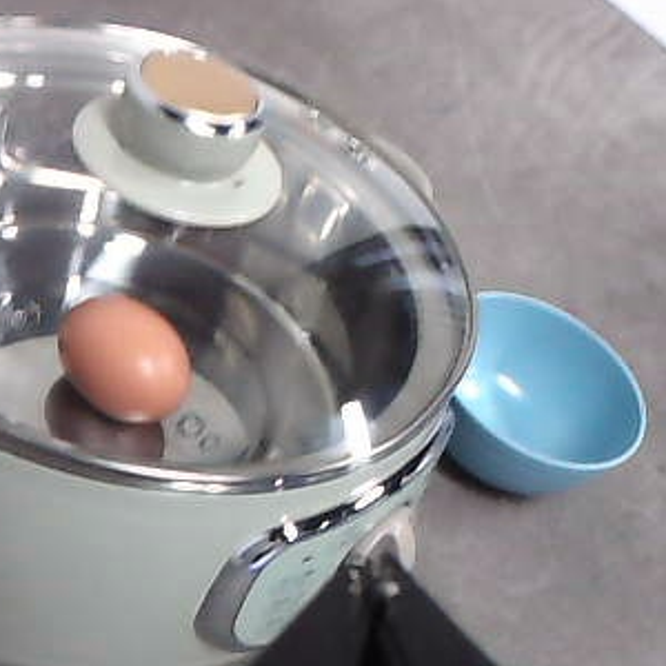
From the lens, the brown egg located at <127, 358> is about 15.0 inches away.
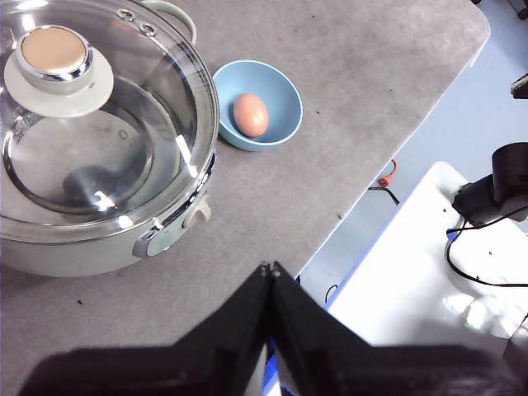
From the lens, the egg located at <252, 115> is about 18.5 inches away.
